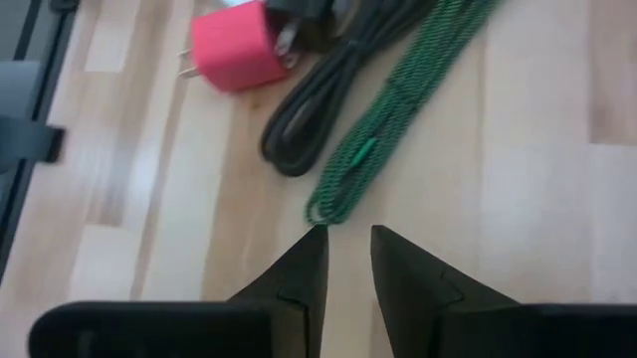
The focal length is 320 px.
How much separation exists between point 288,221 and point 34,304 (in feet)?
0.548

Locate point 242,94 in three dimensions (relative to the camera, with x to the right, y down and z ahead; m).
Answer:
(-0.045, -0.050, 0.188)

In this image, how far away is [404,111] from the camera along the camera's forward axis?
0.158 meters

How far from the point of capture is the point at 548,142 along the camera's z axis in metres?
0.146

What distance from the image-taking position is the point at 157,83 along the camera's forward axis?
20.5 centimetres

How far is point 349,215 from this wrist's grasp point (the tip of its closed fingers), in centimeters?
4.9

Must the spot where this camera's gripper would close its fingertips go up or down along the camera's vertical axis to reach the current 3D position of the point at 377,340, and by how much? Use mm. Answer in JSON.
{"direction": "down", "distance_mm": 54}

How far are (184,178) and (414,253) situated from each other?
0.482 feet

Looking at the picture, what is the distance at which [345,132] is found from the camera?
169 mm

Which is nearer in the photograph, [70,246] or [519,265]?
[519,265]

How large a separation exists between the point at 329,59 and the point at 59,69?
7.95 inches

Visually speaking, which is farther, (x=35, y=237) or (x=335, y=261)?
(x=35, y=237)

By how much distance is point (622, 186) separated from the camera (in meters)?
0.136

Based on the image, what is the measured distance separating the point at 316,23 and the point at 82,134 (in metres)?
0.170

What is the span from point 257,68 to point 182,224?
0.312 feet

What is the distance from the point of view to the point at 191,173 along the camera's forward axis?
186 mm

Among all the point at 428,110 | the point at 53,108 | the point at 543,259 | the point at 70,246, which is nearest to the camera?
the point at 543,259

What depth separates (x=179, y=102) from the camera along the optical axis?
198mm

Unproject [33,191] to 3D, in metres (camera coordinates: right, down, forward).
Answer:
(-0.189, 0.007, 0.211)

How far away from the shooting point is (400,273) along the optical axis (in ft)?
0.256

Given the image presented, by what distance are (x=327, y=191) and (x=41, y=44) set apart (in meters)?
0.248

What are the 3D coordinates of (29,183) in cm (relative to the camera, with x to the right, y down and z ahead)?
(-19.3, 0.2, 21.3)

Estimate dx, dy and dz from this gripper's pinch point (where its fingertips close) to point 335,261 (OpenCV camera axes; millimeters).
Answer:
(-3, 21, 49)

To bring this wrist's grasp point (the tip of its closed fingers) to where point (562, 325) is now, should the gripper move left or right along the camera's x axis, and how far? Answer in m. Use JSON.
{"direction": "right", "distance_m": 0.017}

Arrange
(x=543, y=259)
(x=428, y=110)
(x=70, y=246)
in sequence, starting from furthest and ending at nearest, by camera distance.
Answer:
(x=70, y=246) → (x=428, y=110) → (x=543, y=259)

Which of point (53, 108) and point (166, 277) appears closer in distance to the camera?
point (166, 277)

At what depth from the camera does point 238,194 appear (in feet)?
0.580
